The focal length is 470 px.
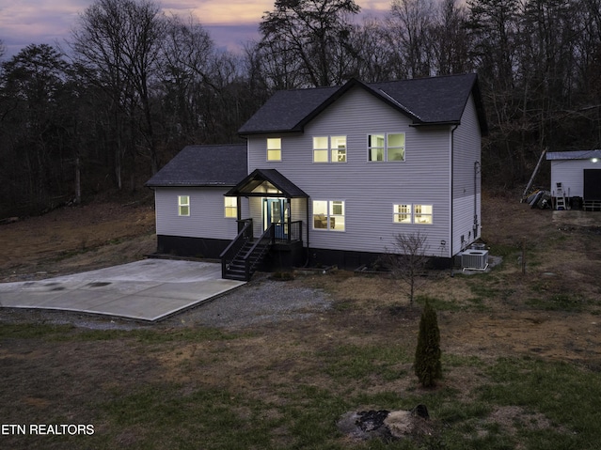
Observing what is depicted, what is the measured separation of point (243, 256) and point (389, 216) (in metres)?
6.61

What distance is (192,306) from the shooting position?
1564cm

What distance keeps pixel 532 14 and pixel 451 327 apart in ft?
114

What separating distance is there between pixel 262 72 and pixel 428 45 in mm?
16161

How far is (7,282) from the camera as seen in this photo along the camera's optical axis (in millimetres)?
20826

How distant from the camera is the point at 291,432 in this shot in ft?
22.0

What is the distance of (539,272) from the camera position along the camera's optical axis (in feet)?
56.1

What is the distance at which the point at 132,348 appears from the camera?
11.3m

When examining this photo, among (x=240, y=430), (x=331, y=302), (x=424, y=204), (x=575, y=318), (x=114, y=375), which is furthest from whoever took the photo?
(x=424, y=204)

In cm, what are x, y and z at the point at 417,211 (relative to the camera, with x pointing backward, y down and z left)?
(-1910, -53, -471)

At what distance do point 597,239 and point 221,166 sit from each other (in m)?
18.6

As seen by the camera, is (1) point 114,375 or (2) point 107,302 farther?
(2) point 107,302

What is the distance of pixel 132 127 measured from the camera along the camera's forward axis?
160ft

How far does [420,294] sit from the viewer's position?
15.7m

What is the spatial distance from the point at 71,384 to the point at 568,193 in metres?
29.7

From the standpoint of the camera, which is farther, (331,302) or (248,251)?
(248,251)

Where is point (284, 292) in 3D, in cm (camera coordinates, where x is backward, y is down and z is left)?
(-1722, 246, 58)

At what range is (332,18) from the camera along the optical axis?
39903 millimetres

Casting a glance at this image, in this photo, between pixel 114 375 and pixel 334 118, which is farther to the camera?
pixel 334 118

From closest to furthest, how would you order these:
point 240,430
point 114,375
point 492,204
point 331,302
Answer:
1. point 240,430
2. point 114,375
3. point 331,302
4. point 492,204

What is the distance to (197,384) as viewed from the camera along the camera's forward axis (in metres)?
8.83

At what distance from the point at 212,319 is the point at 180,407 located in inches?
254

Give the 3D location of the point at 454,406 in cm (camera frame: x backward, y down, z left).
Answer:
(-718, 275, -234)
